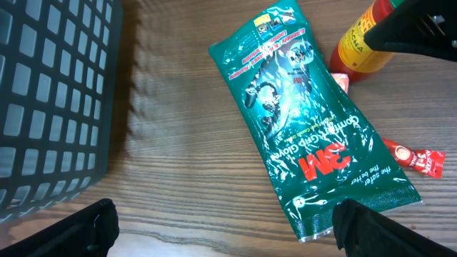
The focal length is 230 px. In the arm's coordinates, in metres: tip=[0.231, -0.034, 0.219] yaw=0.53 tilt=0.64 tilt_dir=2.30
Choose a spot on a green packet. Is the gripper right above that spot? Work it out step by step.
Green packet: pixel (329, 160)
Where the gripper would land: (251, 182)
Gap right in the image ≈ 0.094 m
Gap up in the image ≈ 0.027 m
Image right, in the arm's axes = (cos(yaw), sin(yaw)) = (cos(0.53), sin(0.53)) = (0.863, 0.506)
Image up, in the arm's axes = (-sin(yaw), cos(yaw)) = (-0.506, 0.863)
Move = gap right × image right + gap up × image up = 0.094 × (0.863, 0.506) + 0.027 × (-0.506, 0.863) = (0.067, 0.071) m
New position = tip + move = (0.231, -0.034) + (0.067, 0.071) = (0.298, 0.037) m
Distance to move = √(0.067² + 0.071²) = 0.098 m
Lined up (within 0.02 m)? 0.098 ≥ 0.02, so no
